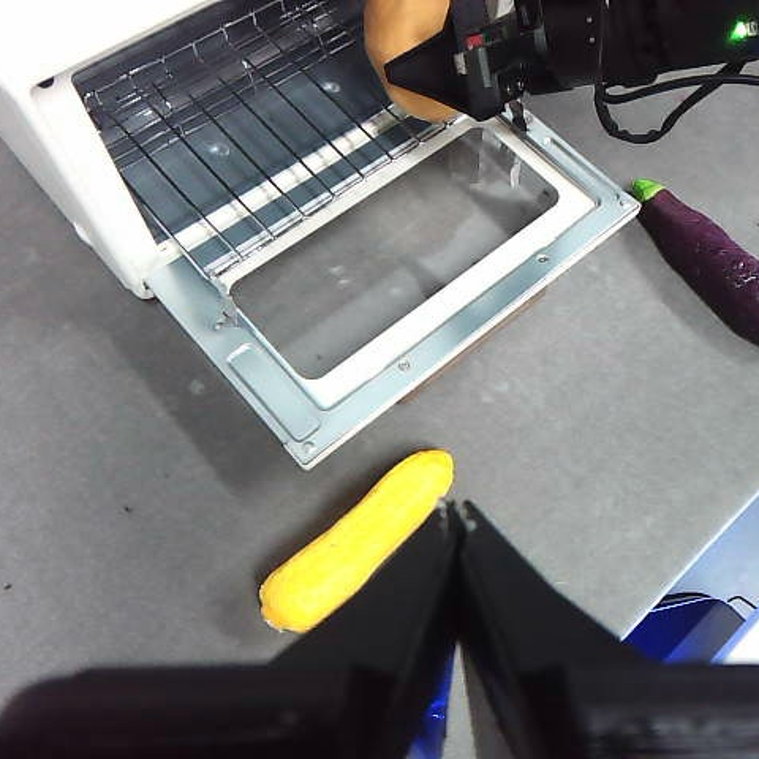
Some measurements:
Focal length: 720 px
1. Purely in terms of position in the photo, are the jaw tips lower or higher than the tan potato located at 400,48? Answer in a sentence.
The jaw tips are lower in the photo.
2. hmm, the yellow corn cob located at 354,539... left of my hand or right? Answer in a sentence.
The lateral correction needed for the yellow corn cob located at 354,539 is to the left.
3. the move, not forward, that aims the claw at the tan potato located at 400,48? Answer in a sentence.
You point straight at the tan potato located at 400,48 after moving 3.3 cm left and 10.6 cm up.
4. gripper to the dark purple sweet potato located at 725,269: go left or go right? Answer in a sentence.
To line up with the dark purple sweet potato located at 725,269, the gripper must shift right.
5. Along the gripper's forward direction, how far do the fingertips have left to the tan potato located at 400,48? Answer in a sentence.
Projected onto the approach axis, the distance from the fingertips to the tan potato located at 400,48 comes to 35.8 cm.
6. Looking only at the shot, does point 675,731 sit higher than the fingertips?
No.
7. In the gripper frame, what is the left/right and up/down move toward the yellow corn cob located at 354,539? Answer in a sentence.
The alignment correction needed for the yellow corn cob located at 354,539 in the tool frame is 5.6 cm left and 14.8 cm down.
